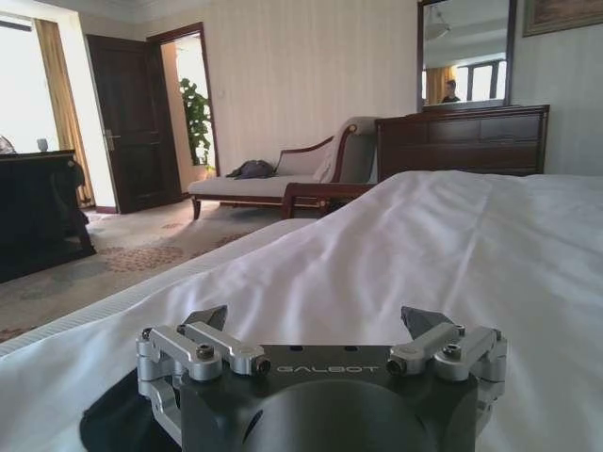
Could you estimate how far the black T-shirt @ (118, 419) is from the camera, in metres? Answer in JSON.

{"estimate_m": 0.26}

I'd like the distance from the camera to pixel (21, 223). I need it in metres. Answer in JSON.

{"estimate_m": 2.53}

Next: depth of pixel (191, 211) minus depth of pixel (581, 51). I need it in metres. Answer in JSON.

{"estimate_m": 1.68}

How much greater is the camera distance to pixel (505, 153) than to pixel (439, 421), in metres? Answer in JSON.

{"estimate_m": 2.45}

how far away is pixel (406, 210) from the camera in this shot
I need it in metres. Answer in JSON.

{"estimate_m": 0.85}

Depth of pixel (406, 20) from the viewer, in metres? Answer in JSON.

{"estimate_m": 3.09}

Please determine how far apart the black T-shirt @ (118, 419) and pixel (581, 51) are. I need it in metres. Answer in JSON.

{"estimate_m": 3.45}

